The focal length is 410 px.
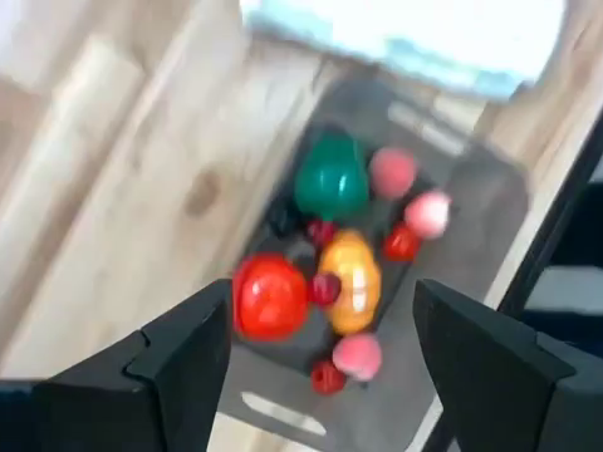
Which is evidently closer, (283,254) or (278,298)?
(278,298)

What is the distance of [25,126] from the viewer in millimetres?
252

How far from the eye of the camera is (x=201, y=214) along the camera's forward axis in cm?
28.0

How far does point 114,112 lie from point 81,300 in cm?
12.7

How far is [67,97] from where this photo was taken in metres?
0.256

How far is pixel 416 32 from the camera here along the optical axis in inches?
11.05

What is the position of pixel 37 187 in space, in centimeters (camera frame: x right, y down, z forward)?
(-17.0, -2.5, 25.7)

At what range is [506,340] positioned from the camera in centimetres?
7.1

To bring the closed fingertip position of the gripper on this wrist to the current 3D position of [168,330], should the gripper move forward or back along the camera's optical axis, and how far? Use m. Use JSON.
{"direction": "back", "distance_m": 0.036}

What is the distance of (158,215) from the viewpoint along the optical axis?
0.274 meters

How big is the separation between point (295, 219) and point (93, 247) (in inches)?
5.37

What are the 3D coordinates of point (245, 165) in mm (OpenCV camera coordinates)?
(-39, -42, 283)

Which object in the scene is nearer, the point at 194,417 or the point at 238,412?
the point at 194,417

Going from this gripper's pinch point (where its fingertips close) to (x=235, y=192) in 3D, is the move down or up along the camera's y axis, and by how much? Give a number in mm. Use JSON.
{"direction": "up", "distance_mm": 43}

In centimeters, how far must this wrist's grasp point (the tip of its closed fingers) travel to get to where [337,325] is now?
18.1

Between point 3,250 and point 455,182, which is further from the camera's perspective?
point 455,182

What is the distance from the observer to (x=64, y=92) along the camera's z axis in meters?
0.255

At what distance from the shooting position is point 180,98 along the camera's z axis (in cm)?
27.0

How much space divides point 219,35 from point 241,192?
4.16 inches

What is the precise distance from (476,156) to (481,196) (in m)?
0.031

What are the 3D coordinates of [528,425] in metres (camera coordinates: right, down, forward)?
(0.036, 0.032, 0.064)

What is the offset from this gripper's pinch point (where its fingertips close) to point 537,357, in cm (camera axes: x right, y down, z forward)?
(3.0, 0.1, -4.4)

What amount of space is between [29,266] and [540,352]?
29.0 cm

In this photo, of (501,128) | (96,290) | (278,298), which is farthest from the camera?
(501,128)

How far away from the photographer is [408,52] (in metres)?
0.288

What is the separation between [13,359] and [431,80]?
35.1 cm

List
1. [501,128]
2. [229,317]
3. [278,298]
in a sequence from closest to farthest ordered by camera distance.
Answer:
[229,317]
[278,298]
[501,128]
